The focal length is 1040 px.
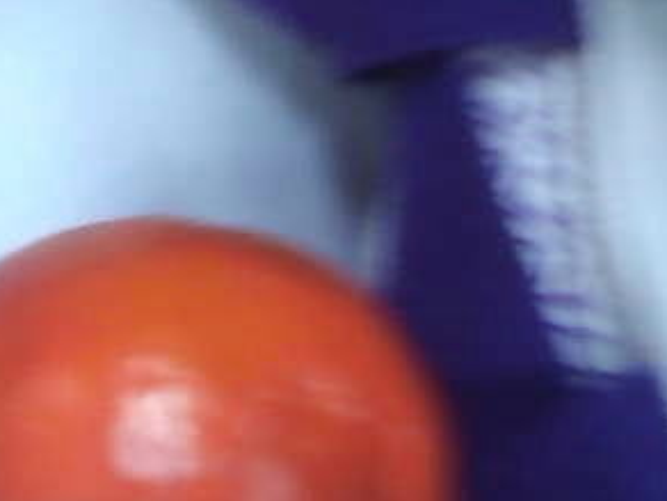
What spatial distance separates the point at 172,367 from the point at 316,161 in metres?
0.094

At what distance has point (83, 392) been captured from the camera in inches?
4.76

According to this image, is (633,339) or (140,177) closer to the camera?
(633,339)

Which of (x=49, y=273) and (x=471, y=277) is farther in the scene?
(x=471, y=277)

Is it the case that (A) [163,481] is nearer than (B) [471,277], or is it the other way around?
(A) [163,481]

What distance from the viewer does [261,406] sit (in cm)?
12.3

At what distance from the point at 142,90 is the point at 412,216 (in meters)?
0.069

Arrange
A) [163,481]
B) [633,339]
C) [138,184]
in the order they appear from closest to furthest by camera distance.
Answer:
1. [163,481]
2. [633,339]
3. [138,184]

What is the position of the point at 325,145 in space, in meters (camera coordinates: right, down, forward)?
(-0.002, -0.021, 0.211)

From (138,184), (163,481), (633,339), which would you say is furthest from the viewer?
(138,184)

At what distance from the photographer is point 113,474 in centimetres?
11.8

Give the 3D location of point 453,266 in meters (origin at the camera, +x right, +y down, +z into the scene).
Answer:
(0.018, 0.002, 0.163)

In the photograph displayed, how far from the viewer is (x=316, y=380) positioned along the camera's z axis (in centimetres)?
12.7

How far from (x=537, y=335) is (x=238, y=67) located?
0.293 ft

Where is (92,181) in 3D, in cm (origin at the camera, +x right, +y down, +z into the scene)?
(-4.7, -1.3, 20.0)

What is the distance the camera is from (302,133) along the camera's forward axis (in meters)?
0.211

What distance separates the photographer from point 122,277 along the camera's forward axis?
0.129m

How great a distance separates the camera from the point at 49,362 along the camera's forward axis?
12.3 cm

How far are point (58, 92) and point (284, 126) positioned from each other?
1.81 inches

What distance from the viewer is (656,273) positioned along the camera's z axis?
0.528 feet

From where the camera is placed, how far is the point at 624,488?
0.497 feet

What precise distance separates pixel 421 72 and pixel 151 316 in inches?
2.49

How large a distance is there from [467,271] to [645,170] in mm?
32
